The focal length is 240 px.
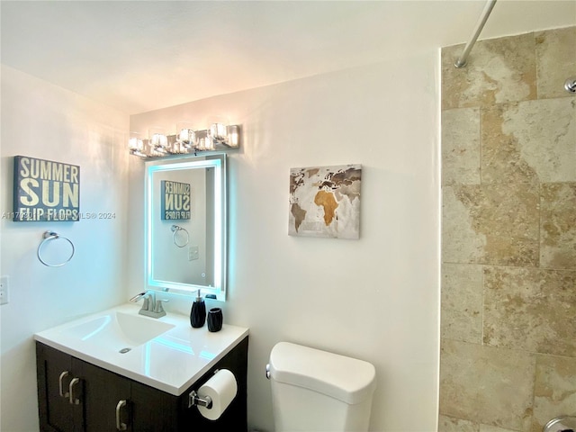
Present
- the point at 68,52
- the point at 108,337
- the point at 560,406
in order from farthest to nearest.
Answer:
1. the point at 108,337
2. the point at 68,52
3. the point at 560,406

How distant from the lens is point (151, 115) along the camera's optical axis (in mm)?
1749

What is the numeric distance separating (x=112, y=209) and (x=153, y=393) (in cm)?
128

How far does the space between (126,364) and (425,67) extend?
6.39 feet

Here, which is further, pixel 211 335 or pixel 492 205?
pixel 211 335

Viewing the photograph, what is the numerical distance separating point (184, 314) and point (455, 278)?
1.61 m

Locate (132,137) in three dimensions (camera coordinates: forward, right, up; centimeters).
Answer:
(168, -109, 56)

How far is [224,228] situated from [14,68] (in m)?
1.35

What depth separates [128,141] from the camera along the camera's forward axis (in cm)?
181

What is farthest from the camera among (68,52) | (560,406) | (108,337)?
(108,337)

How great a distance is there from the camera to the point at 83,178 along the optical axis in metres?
1.54

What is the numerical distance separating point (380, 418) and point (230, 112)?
6.16ft

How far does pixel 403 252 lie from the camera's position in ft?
3.77

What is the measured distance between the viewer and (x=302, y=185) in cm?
132

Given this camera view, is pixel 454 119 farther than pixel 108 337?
No

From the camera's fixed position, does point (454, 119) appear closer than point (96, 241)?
Yes

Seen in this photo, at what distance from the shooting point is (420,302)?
1.12m

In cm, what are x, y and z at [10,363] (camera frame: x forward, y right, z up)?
(125, -145, -77)

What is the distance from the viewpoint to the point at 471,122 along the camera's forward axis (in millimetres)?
1035

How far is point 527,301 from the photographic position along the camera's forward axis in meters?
0.97

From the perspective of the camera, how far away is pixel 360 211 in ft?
3.98

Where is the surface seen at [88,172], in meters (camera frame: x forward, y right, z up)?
(1.57, -1.31, 0.29)

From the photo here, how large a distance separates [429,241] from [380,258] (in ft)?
0.77
